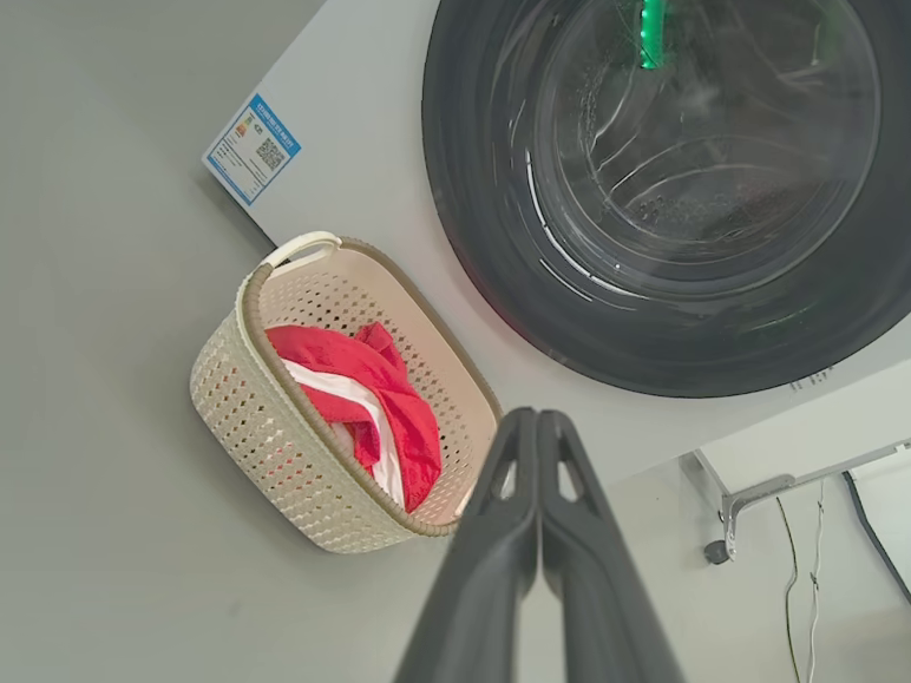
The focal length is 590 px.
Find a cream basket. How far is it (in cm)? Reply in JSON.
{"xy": [335, 290], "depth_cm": 58.0}
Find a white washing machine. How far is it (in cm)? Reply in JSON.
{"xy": [729, 145], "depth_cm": 49.4}
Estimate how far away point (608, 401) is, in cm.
61.0
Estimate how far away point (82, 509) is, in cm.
39.3
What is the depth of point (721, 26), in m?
0.459
